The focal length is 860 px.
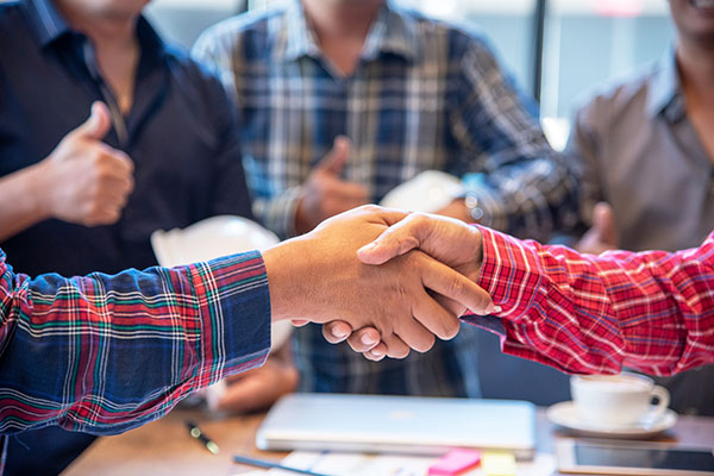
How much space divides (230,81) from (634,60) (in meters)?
1.99

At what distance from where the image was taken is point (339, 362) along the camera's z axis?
6.72 ft

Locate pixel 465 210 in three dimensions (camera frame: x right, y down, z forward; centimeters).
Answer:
(24, -6, 192)

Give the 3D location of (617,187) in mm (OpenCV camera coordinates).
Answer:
(631, -123, 2082)

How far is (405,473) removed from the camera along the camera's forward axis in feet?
3.89

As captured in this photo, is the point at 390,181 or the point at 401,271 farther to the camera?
the point at 390,181

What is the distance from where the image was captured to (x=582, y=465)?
1.21 meters

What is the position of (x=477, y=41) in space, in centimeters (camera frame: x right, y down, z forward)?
(30, -49, 212)

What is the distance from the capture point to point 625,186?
2070mm

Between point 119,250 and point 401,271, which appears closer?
point 401,271

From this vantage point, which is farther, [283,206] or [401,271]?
[283,206]

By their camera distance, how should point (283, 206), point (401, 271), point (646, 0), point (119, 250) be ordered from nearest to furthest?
point (401, 271) → point (119, 250) → point (283, 206) → point (646, 0)

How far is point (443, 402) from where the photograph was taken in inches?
58.8

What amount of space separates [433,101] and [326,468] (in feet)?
3.63

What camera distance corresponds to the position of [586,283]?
1.23 m

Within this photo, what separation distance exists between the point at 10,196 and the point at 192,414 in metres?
0.48

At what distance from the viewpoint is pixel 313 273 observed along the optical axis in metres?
1.11

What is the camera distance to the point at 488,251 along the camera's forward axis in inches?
46.4

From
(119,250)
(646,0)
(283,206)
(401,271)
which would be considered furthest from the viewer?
(646,0)

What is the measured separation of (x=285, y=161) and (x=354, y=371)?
1.74ft

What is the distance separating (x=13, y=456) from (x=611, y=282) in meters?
0.90

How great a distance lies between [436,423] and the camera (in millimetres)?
1365

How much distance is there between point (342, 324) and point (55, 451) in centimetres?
50
